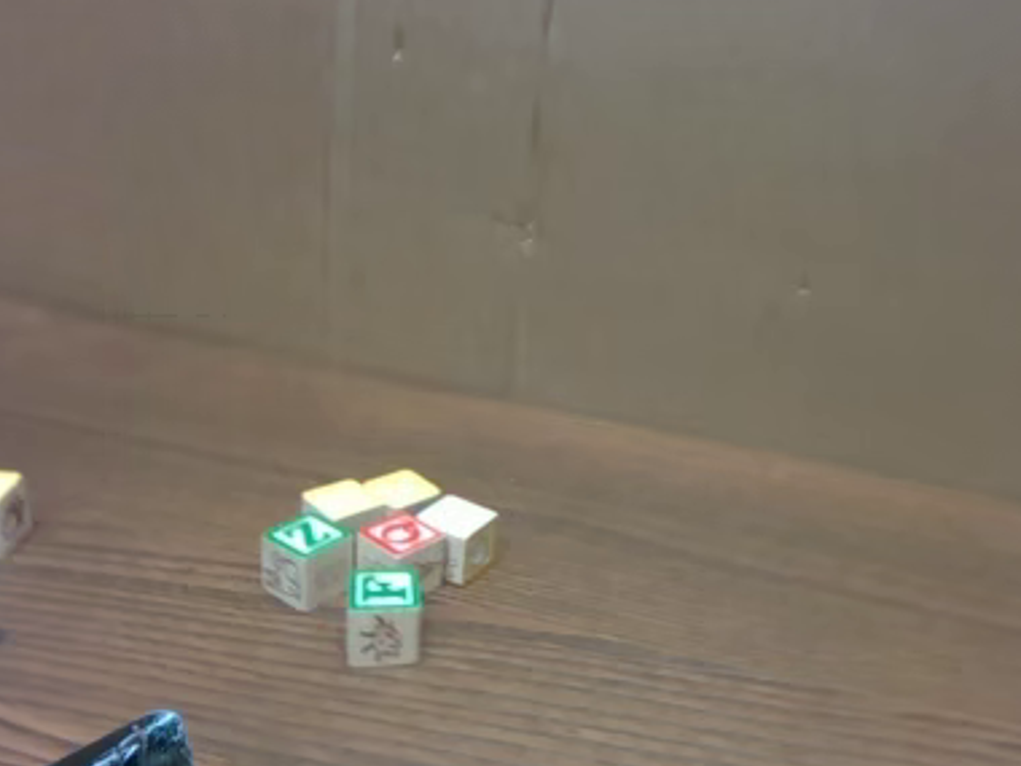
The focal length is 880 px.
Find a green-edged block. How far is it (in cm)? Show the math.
Location: (382, 589)
Edge pixels: (350, 589), (420, 589)
Apparent span = 420 - 350 = 70 px
True span ≈ 2.9 cm
Distance from the camera = focal length × true span / apparent span = 880 × 2.9 / 70 = 36.5 cm
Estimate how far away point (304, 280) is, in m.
0.65
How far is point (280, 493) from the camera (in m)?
0.49
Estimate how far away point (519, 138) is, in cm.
58.2
